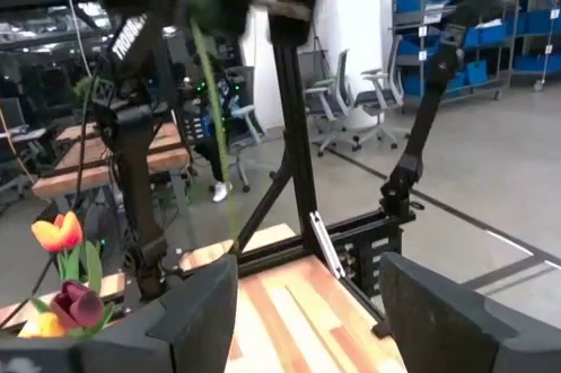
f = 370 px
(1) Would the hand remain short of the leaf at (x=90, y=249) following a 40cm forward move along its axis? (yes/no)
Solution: No.
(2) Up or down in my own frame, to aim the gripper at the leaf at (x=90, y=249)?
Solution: down
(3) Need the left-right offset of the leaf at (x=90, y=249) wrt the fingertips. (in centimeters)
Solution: 22.9 left
